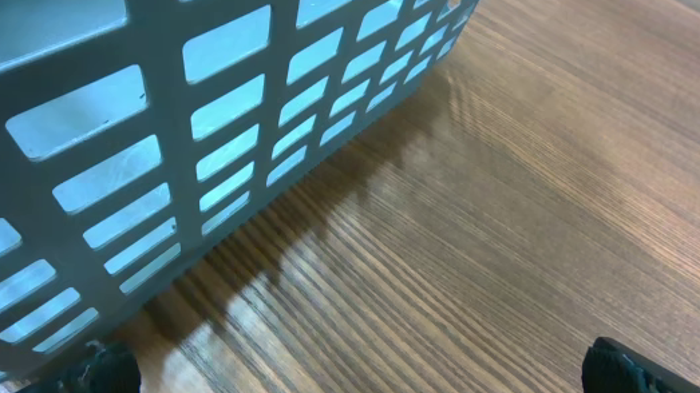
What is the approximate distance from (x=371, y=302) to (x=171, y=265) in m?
0.101

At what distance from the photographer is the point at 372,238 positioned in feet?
0.831

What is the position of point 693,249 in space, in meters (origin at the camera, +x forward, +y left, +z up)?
(0.285, -0.235, -0.036)

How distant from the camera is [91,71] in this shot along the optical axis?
0.089m

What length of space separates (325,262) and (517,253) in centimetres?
11.8

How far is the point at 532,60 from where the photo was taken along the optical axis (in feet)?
1.241

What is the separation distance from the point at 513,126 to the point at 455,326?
170 mm

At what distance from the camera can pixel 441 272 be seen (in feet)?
0.812

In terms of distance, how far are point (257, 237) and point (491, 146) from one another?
17.8 centimetres

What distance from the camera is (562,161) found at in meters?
0.314

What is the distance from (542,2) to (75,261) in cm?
46.7

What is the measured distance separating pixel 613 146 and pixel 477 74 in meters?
0.121

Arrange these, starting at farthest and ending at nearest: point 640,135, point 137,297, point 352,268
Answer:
1. point 640,135
2. point 352,268
3. point 137,297

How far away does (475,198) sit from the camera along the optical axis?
281 mm

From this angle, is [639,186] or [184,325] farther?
[639,186]

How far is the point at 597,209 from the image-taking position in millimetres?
293

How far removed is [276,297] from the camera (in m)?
0.225

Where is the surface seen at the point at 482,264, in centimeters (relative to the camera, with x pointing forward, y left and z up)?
(25.4, -7.9, -4.0)

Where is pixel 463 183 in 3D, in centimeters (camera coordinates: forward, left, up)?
(28.7, -7.6, 0.8)

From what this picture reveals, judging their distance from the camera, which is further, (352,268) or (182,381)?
(352,268)

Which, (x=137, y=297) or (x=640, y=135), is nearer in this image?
(x=137, y=297)

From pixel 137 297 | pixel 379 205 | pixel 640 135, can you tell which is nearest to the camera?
pixel 137 297

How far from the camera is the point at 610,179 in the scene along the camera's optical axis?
12.24 inches
